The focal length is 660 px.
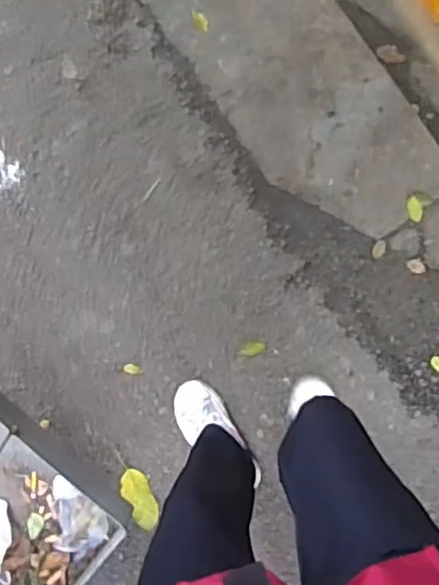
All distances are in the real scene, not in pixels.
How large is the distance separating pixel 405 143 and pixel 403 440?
55.0 cm

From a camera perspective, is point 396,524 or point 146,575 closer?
point 396,524

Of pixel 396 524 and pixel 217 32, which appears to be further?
pixel 217 32

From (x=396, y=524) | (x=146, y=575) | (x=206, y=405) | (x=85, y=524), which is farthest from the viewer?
(x=206, y=405)

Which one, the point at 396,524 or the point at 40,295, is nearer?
the point at 396,524

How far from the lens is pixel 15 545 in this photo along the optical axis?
106.8cm

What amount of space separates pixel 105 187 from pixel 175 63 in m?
0.262

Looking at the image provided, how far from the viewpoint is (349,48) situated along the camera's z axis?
4.030 feet

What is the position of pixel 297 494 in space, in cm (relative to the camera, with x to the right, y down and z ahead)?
(8.6, 22.6, 72.0)

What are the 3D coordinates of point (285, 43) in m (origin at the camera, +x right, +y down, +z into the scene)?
(0.117, -0.442, 1.212)

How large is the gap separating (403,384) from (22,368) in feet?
2.393

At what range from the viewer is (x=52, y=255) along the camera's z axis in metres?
1.254

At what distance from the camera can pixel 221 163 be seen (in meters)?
1.240

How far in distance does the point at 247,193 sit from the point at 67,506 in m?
0.641

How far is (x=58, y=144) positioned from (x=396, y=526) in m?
0.931

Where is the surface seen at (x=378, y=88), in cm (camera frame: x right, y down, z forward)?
(28.7, -36.6, 122.8)

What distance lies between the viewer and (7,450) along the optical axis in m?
1.064

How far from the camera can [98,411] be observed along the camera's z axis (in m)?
1.264

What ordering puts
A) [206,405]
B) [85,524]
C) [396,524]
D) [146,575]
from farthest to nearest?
[206,405] → [85,524] → [146,575] → [396,524]

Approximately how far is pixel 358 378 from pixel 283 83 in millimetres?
557

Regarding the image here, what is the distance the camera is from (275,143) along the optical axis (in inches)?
48.45

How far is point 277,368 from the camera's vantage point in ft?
4.089

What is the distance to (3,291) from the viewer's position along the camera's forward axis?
49.80 inches
